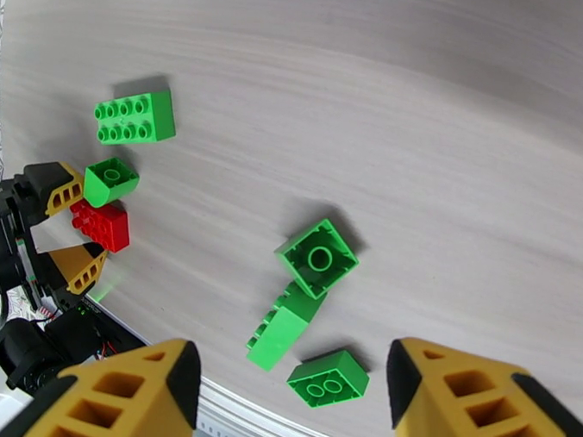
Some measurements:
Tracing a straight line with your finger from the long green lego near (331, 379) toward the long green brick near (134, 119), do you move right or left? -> left
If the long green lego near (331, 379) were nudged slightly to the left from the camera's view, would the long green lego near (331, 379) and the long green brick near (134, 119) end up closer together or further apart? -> closer together
